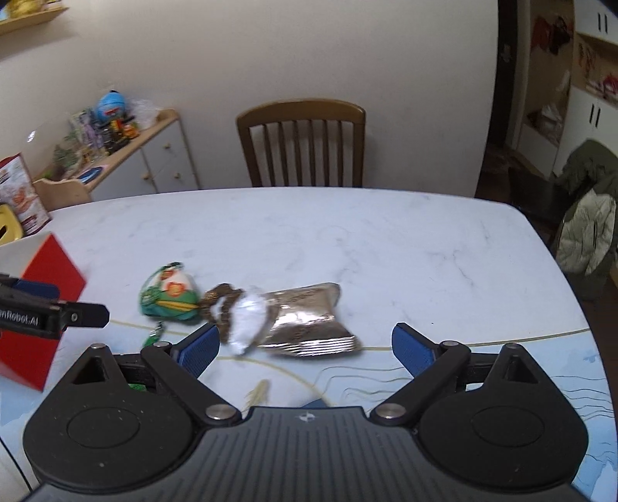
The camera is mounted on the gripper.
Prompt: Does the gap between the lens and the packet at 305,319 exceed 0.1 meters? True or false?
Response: true

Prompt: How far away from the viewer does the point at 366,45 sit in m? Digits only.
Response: 0.793

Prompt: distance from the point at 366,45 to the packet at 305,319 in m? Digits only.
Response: 0.979

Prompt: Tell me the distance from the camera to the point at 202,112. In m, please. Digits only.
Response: 1.013

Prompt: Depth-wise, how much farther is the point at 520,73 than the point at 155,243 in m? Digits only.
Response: 1.272

